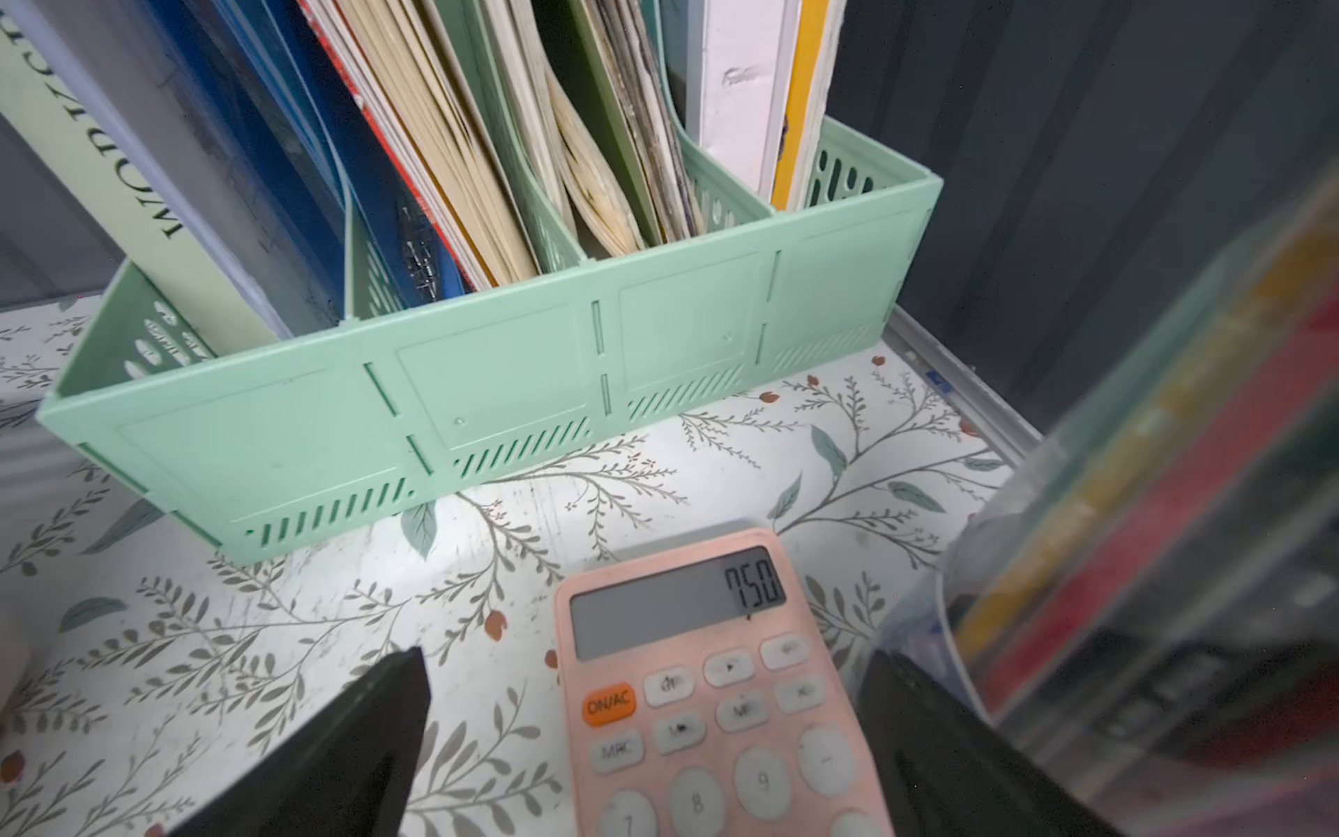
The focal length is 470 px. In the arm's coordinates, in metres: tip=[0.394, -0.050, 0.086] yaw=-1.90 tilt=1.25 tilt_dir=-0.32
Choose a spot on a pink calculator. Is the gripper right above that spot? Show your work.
Pink calculator: pixel (695, 709)
Where the gripper would land: (656, 760)
Gap right in the image ≈ 0.014 m
Gap up in the image ≈ 0.013 m
Image right, in the arm's axes = (cos(yaw), sin(yaw)) = (cos(-1.90), sin(-1.90)) = (-0.323, -0.946)
Image up, in the arm's axes = (-sin(yaw), cos(yaw)) = (0.946, -0.323)
Move = gap right · image right + gap up · image up = 0.014 · (-0.323, -0.946) + 0.013 · (0.946, -0.323) = (0.008, -0.017) m
Goal = tip + move = (0.394, -0.050) + (0.008, -0.017) = (0.402, -0.067) m
Distance to move = √(0.008² + (-0.017)²) = 0.019 m
Lined up (within 0.02 m)? 0.019 < 0.02, so yes
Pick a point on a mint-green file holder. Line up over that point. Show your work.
Mint-green file holder: pixel (507, 392)
Where the gripper would land: (656, 760)
Gap right in the image ≈ -0.062 m
Gap up in the image ≈ 0.114 m
Image right, in the arm's axes = (cos(yaw), sin(yaw)) = (cos(-1.90), sin(-1.90)) = (-0.323, -0.946)
Image up, in the arm's axes = (-sin(yaw), cos(yaw)) = (0.946, -0.323)
Move = gap right · image right + gap up · image up = -0.062 · (-0.323, -0.946) + 0.114 · (0.946, -0.323) = (0.128, 0.022) m
Goal = tip + move = (0.394, -0.050) + (0.128, 0.022) = (0.522, -0.028) m
Distance to move = √(0.128² + 0.022²) = 0.130 m
Lined up already (within 0.02 m)? 0.130 ≥ 0.02, so no
